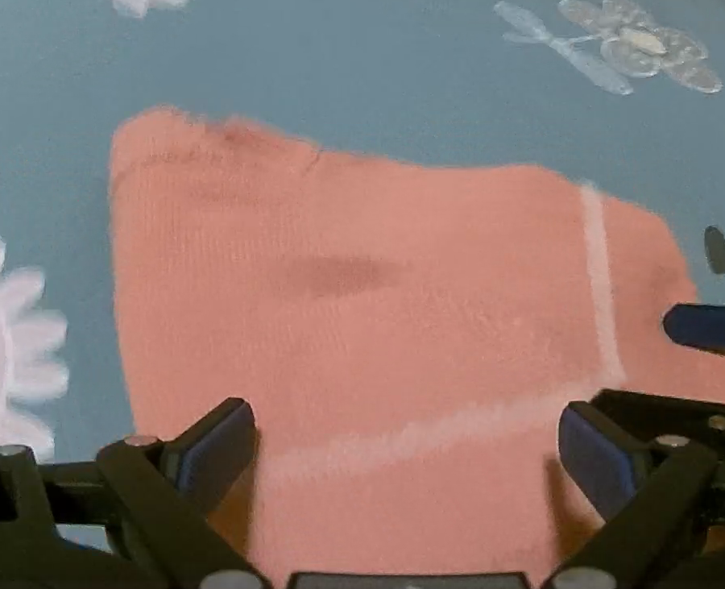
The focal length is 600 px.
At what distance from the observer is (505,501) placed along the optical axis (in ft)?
0.55

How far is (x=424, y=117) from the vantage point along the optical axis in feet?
1.08

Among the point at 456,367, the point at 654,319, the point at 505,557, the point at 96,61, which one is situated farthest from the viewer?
the point at 96,61

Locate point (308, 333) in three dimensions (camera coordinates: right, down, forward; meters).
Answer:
(-0.018, 0.013, 0.193)

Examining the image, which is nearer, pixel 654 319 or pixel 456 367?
pixel 456 367

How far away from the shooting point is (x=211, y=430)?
0.12 meters

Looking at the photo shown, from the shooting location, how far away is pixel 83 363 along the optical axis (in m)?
0.21

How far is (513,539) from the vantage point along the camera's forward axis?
0.533 feet

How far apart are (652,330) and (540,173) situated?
9.2cm

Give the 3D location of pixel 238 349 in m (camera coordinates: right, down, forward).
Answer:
(-0.039, 0.017, 0.185)

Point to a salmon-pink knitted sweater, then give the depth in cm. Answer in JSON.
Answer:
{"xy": [397, 304], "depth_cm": 20.5}

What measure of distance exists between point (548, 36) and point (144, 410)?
0.40 meters

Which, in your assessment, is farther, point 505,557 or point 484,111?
point 484,111

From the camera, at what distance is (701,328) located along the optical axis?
215 mm

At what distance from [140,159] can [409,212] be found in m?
0.11

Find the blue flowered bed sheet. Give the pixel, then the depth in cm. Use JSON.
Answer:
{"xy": [332, 62], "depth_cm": 34.2}

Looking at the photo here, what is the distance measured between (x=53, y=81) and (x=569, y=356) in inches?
11.82

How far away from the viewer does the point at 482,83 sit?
0.36 meters

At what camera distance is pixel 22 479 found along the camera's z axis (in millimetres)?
79
